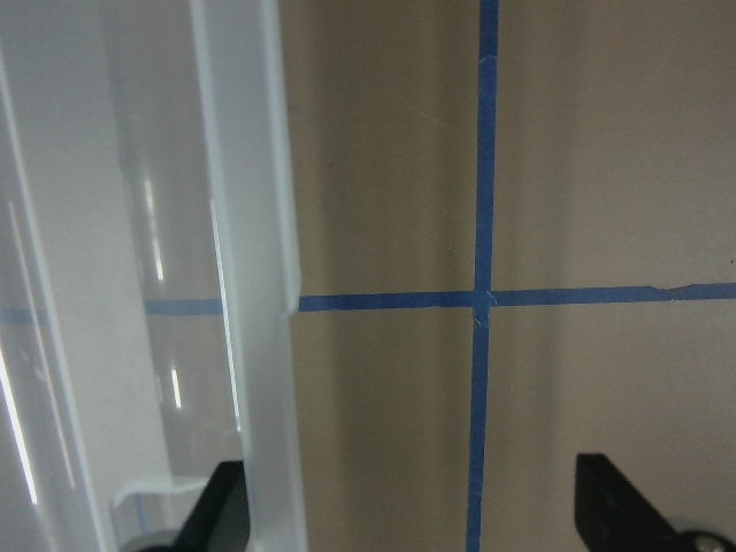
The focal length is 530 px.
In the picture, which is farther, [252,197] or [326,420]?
[326,420]

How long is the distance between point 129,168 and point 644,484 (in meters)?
0.385

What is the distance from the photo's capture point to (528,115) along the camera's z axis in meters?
0.293

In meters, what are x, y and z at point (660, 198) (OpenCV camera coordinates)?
(0.167, -0.045, 0.307)

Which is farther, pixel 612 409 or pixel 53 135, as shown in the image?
pixel 612 409

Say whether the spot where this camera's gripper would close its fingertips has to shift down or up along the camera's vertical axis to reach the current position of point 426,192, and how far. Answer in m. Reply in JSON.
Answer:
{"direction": "up", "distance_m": 0.105}

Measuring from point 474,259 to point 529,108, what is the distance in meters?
0.089

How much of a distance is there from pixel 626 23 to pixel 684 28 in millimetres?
32

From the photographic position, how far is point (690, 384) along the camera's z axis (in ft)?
1.120

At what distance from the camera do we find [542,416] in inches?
13.68

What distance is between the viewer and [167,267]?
0.316 metres

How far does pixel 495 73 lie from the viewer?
0.287 meters

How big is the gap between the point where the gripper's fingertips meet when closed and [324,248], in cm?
17.5

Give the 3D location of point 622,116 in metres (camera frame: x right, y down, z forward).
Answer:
(0.139, -0.088, 0.294)

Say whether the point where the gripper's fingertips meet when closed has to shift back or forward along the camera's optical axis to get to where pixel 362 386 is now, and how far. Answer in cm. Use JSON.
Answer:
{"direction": "forward", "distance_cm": 18.0}

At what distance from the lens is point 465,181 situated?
30.3 centimetres

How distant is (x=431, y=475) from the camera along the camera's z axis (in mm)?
360

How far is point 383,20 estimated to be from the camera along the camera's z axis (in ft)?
0.915

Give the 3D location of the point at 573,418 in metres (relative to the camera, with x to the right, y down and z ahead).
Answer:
(0.132, 0.092, 0.348)

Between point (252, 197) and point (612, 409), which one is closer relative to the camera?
point (252, 197)

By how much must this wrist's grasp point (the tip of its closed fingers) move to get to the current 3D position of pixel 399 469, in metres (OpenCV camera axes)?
(0.008, 0.072, 0.198)

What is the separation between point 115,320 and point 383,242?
0.557 ft

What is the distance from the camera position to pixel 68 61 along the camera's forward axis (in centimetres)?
28.3

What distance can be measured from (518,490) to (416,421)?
88mm

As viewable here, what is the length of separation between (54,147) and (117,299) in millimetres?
92
